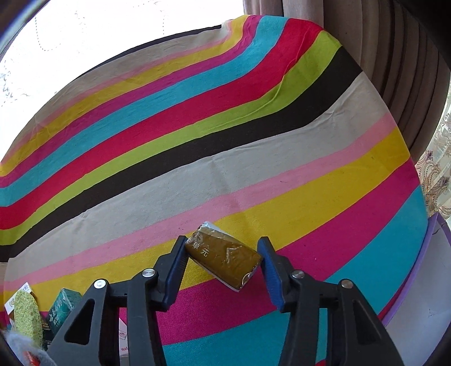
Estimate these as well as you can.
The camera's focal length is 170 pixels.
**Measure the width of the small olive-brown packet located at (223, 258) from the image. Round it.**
About 3 centimeters, judging by the image.

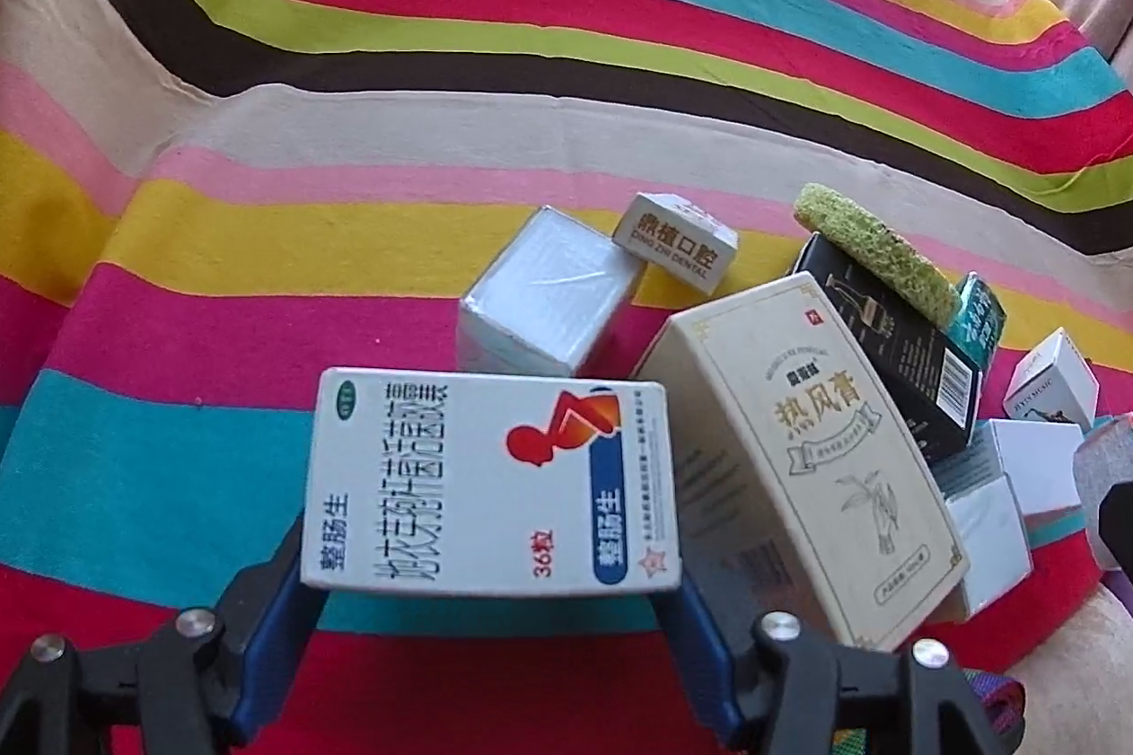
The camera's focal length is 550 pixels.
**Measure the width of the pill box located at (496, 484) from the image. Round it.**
About 4 centimeters, judging by the image.

